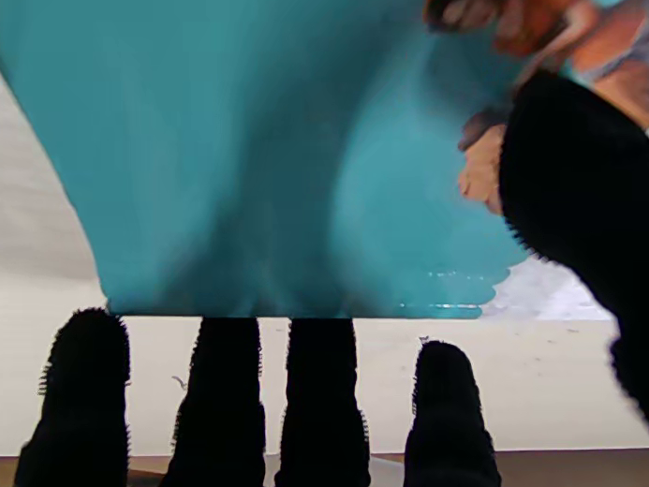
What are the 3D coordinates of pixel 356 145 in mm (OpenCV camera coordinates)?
(7, -23, 116)

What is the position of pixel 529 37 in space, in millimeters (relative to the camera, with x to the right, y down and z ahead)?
(38, -38, 91)

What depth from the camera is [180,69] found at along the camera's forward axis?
97 millimetres

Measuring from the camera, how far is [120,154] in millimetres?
114

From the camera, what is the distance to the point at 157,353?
0.22 meters

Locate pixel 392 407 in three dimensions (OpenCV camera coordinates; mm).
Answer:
(40, 95, 305)

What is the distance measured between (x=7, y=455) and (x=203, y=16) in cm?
41.5

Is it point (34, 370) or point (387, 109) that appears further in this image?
point (34, 370)

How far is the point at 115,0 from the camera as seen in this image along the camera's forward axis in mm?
83

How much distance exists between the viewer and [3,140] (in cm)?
10.6

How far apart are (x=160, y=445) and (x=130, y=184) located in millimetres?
309

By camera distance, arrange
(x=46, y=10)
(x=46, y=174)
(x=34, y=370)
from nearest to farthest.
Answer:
(x=46, y=10), (x=46, y=174), (x=34, y=370)

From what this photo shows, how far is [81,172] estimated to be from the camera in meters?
0.12

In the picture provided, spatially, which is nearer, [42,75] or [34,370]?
[42,75]

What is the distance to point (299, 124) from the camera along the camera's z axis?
11.0 cm

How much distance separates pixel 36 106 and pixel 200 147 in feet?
0.11

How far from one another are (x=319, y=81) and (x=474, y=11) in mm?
32

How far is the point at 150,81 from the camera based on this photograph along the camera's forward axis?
3.89 inches

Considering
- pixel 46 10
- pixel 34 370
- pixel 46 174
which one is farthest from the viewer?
pixel 34 370

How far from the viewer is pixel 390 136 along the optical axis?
0.374ft

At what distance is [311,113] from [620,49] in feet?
0.20

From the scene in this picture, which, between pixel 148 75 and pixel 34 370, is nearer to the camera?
pixel 148 75

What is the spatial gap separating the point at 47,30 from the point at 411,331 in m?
0.16
